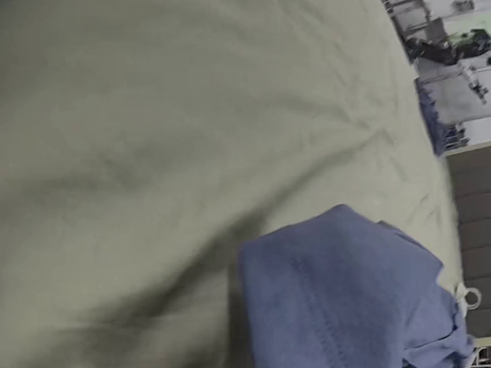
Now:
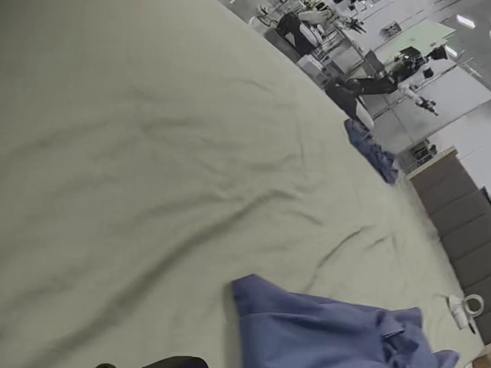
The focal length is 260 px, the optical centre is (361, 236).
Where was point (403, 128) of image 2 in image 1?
[446, 103]
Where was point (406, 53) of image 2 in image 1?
[476, 33]
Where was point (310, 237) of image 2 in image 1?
[401, 192]
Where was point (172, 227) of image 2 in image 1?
[308, 133]
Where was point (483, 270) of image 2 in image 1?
[489, 269]
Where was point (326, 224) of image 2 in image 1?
[408, 182]
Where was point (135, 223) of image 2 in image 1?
[268, 109]
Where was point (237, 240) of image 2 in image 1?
[359, 175]
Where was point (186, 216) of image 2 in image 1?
[321, 126]
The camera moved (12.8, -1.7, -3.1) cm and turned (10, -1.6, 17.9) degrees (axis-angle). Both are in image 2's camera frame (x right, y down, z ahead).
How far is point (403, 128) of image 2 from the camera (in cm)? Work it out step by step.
Match in image 1: (446, 103)
Lens distortion: too large to triangulate
Estimated depth ≈ 334.1 cm
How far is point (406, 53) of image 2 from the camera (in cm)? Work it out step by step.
Match in image 1: (476, 33)
Lens distortion: too large to triangulate
Estimated depth ≈ 244.5 cm
